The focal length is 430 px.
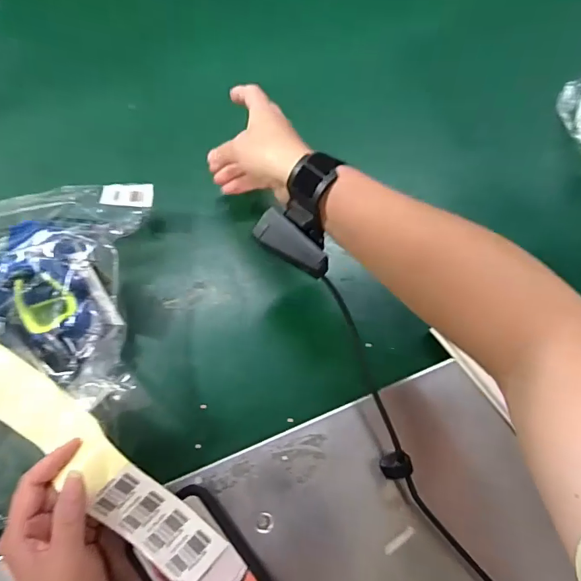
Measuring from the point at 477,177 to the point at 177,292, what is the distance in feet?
1.919

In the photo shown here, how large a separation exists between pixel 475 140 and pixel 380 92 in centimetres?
19.0

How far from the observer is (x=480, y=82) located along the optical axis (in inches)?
29.99

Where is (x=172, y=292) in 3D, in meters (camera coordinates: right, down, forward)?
(-0.129, 0.005, 0.461)

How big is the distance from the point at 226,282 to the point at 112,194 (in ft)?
0.491

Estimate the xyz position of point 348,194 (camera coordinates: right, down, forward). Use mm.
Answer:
(42, -71, 336)

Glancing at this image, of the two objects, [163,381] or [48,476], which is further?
[163,381]

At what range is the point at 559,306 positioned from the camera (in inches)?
10.08

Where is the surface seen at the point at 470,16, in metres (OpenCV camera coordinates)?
(0.285, -0.435, 0.747)

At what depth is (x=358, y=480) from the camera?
39.6cm

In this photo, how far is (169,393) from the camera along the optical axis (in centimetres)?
41.6

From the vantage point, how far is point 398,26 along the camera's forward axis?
78.7 centimetres

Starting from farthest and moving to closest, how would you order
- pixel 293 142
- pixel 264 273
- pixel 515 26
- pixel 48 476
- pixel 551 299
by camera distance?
1. pixel 515 26
2. pixel 264 273
3. pixel 293 142
4. pixel 48 476
5. pixel 551 299

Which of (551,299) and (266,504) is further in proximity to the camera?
(266,504)

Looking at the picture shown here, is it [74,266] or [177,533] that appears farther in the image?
[74,266]

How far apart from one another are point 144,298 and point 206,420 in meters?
0.144

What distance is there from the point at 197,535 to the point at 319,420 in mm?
143

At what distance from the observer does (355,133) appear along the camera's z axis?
855mm

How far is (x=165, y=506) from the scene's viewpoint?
1.065ft

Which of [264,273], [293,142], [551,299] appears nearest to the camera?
[551,299]

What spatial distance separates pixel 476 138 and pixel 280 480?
0.677 m

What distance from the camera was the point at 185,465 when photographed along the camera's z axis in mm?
388

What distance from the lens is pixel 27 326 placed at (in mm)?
381
